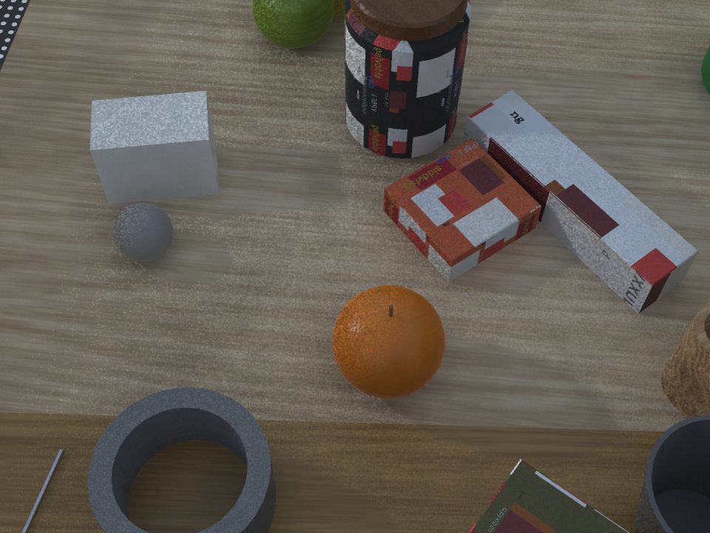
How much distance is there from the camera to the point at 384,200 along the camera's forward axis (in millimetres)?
685

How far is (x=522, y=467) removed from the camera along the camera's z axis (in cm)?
42.9

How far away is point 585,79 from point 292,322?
32.0 cm

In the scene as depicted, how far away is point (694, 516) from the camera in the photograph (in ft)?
1.87

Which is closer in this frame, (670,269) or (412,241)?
(670,269)

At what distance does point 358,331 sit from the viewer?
1.882ft

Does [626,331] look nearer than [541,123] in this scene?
Yes

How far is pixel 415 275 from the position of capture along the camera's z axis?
2.187 feet

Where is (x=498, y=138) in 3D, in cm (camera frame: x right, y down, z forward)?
(10.3, -9.2, 68.7)

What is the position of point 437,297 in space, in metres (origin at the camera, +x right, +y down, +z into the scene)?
(0.057, 0.022, 0.657)

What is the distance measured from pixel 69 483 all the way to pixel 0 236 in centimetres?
20.0

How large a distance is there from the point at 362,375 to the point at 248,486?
9.6cm

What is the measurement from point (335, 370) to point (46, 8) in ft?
1.39

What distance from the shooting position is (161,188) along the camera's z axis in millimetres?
691

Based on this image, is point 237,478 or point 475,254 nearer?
point 237,478

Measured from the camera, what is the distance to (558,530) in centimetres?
41.3

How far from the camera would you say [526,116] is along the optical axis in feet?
2.29

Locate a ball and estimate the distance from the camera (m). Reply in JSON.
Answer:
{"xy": [143, 232], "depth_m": 0.641}
